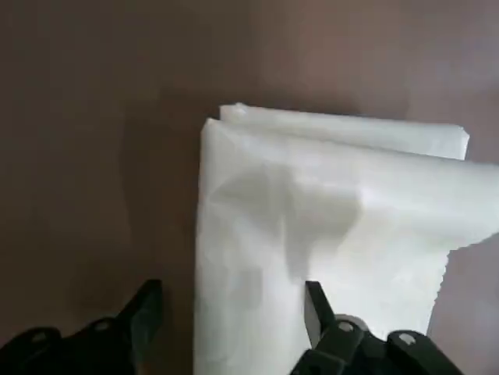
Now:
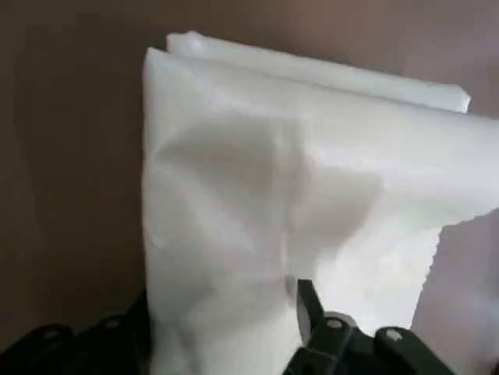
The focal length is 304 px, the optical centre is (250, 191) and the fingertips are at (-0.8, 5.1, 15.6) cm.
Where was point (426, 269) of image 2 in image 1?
[436, 285]
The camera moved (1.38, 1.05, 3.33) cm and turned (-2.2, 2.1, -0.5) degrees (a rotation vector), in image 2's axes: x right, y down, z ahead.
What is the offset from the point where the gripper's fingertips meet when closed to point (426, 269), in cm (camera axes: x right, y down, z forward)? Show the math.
Same point in image 1: (436, 285)
Lens distortion: small
Without the rotation = (436, 285) rotated by (2.2, -2.1, 0.5) degrees = (418, 272)
Disparity in x = 418 - 426 = -8 px, too small to triangulate
Estimated depth ≈ 19.1 cm
Right of the camera = (x - centre x) * depth / focal length = (426 - 250) * 19.1 / 304 = 11.1 cm
Down from the camera = (y - centre y) * depth / focal length = (269 - 191) * 19.1 / 304 = 4.9 cm
From the fingertips = (right, down, depth) - fingertips = (11.1, 4.9, 19.1) - (-0.8, 5.1, 15.6) = (11.9, -0.2, 3.5) cm
Between the fingers? no
